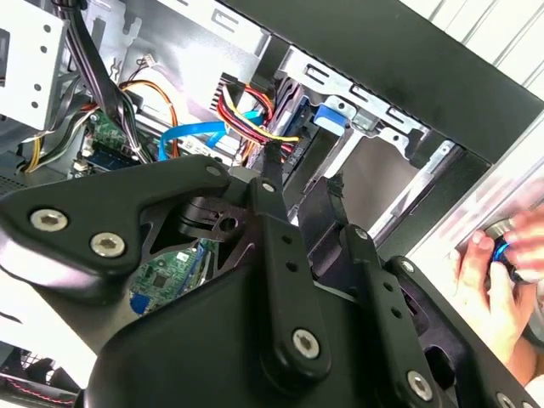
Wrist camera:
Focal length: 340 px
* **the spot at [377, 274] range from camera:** 0.10m
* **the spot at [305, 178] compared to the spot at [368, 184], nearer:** the spot at [305, 178]
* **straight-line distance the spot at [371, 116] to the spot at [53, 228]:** 0.16m
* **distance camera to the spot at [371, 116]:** 0.18m
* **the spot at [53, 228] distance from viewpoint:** 0.06m
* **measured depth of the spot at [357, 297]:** 0.09m
